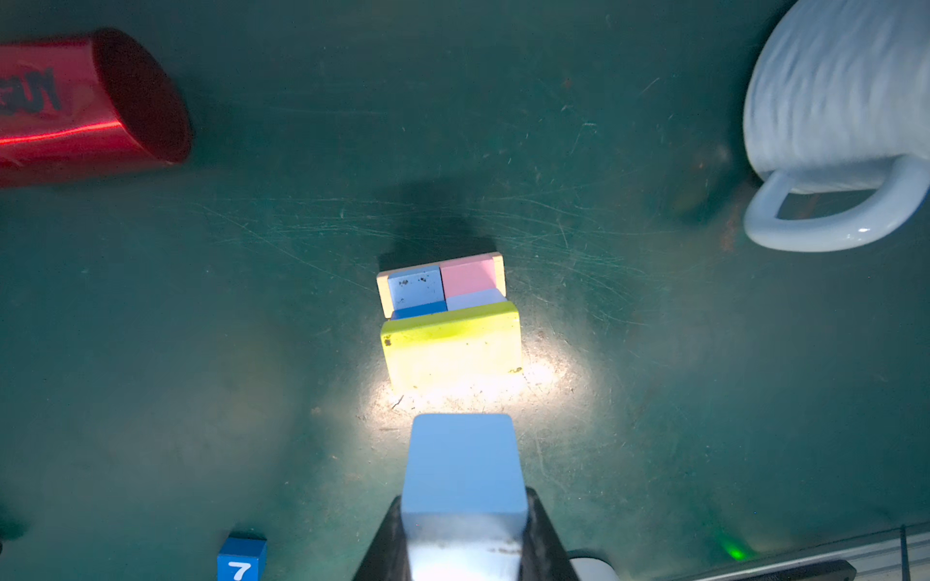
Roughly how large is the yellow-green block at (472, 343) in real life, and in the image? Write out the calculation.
True span ≈ 6.0 cm
Opposite edges: (385, 358), (520, 336)
Apparent span = sqrt((520 - 385)^2 + (358 - 336)^2) = 137 px
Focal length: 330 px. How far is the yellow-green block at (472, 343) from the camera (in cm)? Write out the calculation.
Depth = focal length * true span / apparent span = 330 * 6.0 / 137 = 14.5 cm
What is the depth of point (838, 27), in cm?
14.7
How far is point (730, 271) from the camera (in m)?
0.223
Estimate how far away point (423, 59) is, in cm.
16.9
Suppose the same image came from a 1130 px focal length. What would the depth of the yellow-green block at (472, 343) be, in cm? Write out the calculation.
Depth = focal length * true span / apparent span = 1130 * 6.0 / 137 = 49.5 cm
